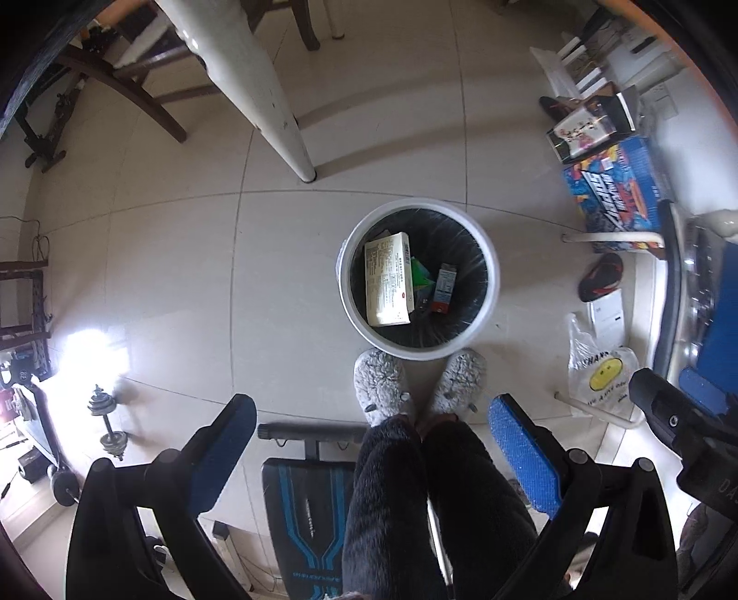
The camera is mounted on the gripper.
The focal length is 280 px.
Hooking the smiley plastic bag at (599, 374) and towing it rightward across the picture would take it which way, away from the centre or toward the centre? Away from the centre
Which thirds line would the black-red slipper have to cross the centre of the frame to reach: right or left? Left
